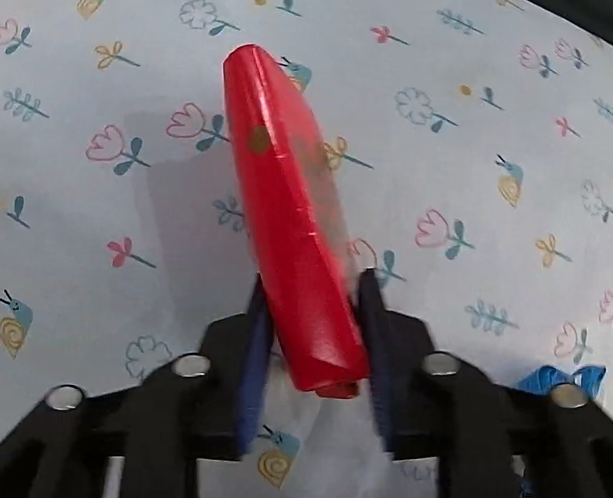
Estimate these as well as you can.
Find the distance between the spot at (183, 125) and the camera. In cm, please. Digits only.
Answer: 14.3
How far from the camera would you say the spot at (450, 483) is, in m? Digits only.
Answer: 0.055
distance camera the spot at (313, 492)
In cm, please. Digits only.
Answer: 12.9
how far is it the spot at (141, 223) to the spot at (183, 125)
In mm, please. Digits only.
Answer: 38
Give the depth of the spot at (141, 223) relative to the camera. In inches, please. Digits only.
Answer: 5.3
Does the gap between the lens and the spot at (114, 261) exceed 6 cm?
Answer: yes
